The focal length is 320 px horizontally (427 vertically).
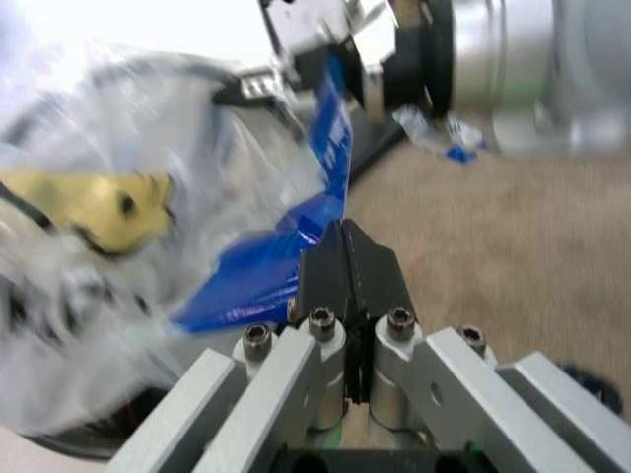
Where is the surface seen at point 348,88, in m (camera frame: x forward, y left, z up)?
(0.249, -0.028, 0.088)

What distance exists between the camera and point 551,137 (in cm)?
23.1

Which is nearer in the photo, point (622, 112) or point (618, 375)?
point (622, 112)

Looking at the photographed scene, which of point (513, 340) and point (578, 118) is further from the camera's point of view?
point (513, 340)

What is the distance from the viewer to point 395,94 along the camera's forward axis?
0.797ft

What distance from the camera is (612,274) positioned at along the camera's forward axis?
1.737 feet

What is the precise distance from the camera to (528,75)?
0.706ft

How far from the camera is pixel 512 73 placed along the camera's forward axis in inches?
8.52

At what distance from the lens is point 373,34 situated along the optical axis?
0.235 m

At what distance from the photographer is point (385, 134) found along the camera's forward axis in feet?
4.006

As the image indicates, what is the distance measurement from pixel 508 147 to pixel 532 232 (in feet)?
1.746

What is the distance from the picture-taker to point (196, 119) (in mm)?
268

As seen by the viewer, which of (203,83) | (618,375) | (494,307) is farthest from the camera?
(494,307)

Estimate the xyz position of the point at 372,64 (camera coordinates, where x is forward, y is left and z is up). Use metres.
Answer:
(0.235, -0.044, 0.096)

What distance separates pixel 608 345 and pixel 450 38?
0.467 m

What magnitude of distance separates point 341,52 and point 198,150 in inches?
5.05

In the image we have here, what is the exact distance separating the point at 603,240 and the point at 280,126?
25.36 inches

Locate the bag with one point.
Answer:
(265,276)
